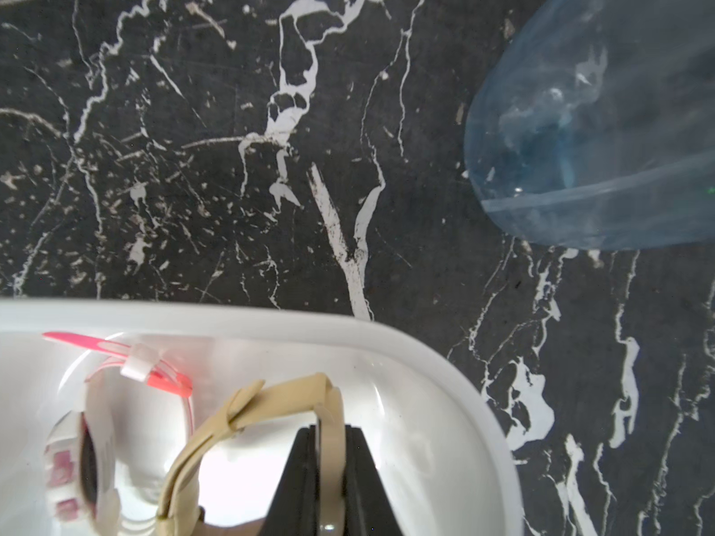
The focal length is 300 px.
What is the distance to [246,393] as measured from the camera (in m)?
0.091

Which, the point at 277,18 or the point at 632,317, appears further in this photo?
the point at 632,317

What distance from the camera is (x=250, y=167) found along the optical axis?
0.414 ft

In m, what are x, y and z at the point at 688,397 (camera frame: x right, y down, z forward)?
(0.177, 0.065, 0.177)

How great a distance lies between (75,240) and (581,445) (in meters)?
0.253

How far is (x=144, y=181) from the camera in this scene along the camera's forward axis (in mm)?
118

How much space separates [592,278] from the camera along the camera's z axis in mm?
162

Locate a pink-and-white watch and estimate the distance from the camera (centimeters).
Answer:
(73, 464), 8.2 centimeters

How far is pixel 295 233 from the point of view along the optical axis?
0.429ft

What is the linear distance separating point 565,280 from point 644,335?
2.15 inches

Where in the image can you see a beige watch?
(269, 409)

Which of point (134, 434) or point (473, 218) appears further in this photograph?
point (473, 218)

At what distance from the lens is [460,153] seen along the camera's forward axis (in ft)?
0.479

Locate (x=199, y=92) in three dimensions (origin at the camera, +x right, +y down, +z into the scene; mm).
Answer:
(-66, -69, 121)

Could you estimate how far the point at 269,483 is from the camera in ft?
0.408

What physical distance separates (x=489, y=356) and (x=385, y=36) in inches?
5.78

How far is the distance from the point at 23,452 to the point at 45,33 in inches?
5.87

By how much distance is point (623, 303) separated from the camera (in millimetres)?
166
